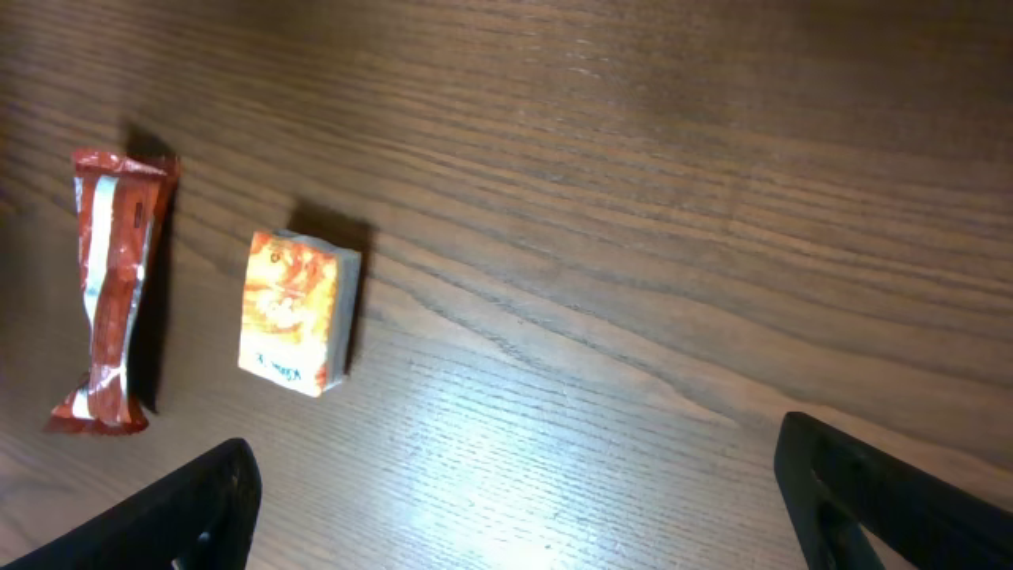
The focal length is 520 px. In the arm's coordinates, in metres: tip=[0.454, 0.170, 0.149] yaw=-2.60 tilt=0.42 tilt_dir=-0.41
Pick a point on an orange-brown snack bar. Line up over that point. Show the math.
Orange-brown snack bar: pixel (301, 285)
Where the gripper would land: (585, 328)
Error right in the picture ≈ -0.134 m
Error up in the picture ≈ 0.019 m
Picture right, in the arm's axes = (cos(yaw), sin(yaw)) = (cos(-2.60), sin(-2.60)) = (-0.857, -0.516)
Picture up, in the arm's axes = (-sin(yaw), cos(yaw)) = (0.516, -0.857)
Move = error right * picture right + error up * picture up = -0.134 * (-0.857, -0.516) + 0.019 * (0.516, -0.857) = (0.125, 0.053) m
Goal = tip + move = (0.454, 0.170) + (0.125, 0.053) = (0.579, 0.223) m
Distance to move = sqrt(0.125^2 + 0.053^2) = 0.136 m
Lined up to begin with (within 0.02 m)? 0.136 >= 0.02, so no
